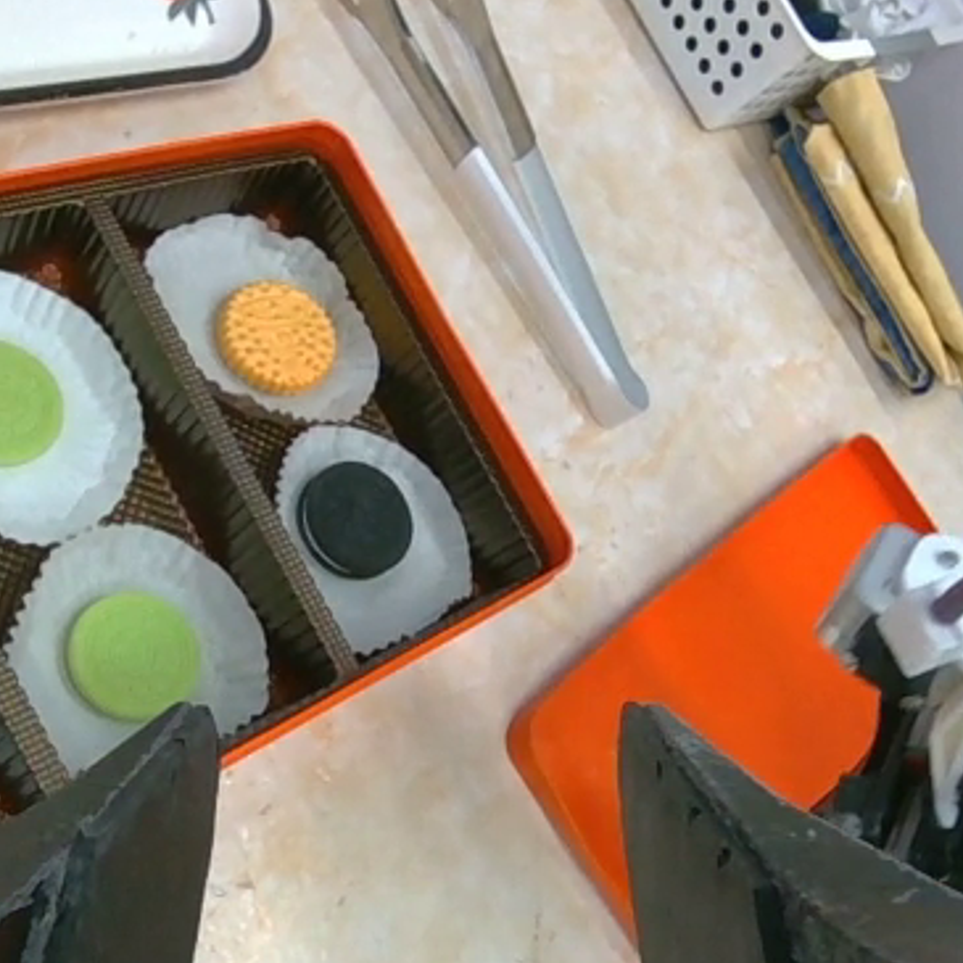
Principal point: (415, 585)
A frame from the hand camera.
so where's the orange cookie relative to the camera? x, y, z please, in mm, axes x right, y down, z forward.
[-55, -102, 450]
